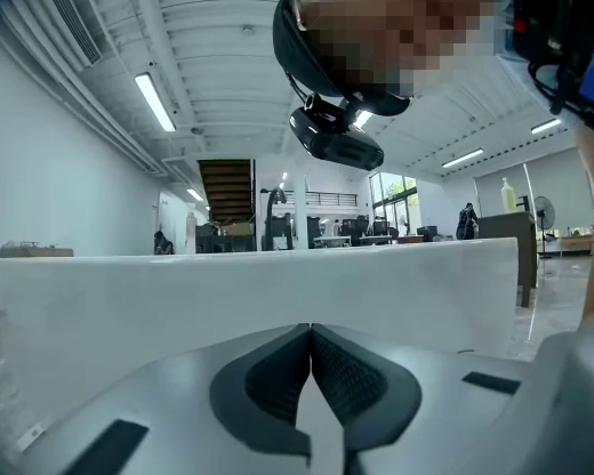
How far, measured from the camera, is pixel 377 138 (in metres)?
3.140

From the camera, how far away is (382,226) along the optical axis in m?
4.552

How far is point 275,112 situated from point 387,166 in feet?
10.953

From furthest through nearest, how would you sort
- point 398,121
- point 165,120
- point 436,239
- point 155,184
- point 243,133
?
point 436,239 > point 155,184 > point 243,133 > point 398,121 > point 165,120

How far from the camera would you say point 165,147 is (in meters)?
3.041

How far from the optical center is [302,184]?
3723 millimetres

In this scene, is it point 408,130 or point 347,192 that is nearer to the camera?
point 408,130

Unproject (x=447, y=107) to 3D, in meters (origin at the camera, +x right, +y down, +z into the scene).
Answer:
(2.585, -2.300, 1.955)

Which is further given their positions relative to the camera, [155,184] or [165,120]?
[155,184]

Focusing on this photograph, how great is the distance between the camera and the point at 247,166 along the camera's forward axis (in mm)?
4045

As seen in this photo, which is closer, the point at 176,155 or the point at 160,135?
the point at 160,135

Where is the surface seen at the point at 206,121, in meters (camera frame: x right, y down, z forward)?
(-1.654, -2.077, 2.591)

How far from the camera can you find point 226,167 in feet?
12.860

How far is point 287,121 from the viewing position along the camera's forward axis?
2808mm

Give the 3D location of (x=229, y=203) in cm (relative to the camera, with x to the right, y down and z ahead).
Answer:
(-193.0, -95.4, 470.3)

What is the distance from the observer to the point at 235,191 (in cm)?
449.1

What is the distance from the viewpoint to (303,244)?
11.589 ft

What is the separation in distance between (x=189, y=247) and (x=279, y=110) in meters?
2.826

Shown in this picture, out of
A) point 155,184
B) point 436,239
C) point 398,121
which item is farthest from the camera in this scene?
point 436,239

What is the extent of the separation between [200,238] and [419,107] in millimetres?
4359

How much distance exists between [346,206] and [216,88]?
196.28 inches

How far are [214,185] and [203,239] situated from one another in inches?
84.63

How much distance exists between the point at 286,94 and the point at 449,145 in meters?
3.917
